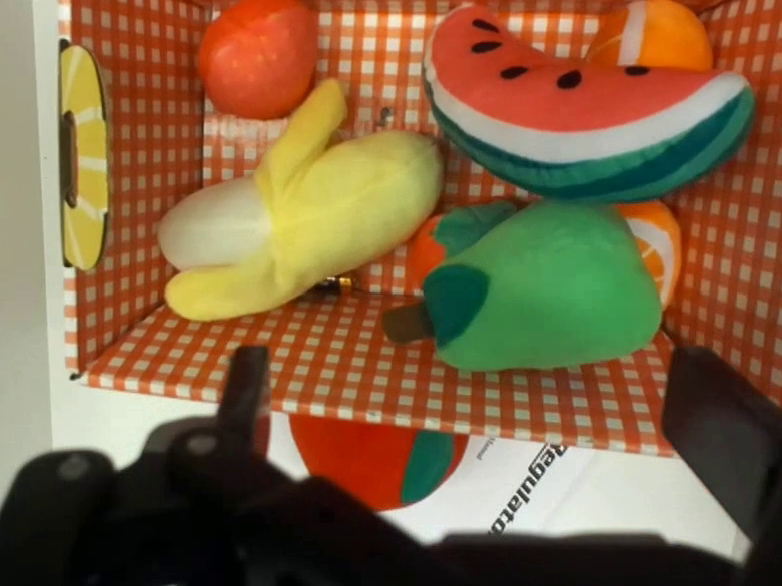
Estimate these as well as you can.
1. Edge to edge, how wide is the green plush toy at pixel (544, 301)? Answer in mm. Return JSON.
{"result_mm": 55}
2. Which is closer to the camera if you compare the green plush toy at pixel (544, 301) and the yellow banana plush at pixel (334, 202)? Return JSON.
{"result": "green plush toy"}
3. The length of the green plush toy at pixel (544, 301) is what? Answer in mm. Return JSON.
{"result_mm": 93}
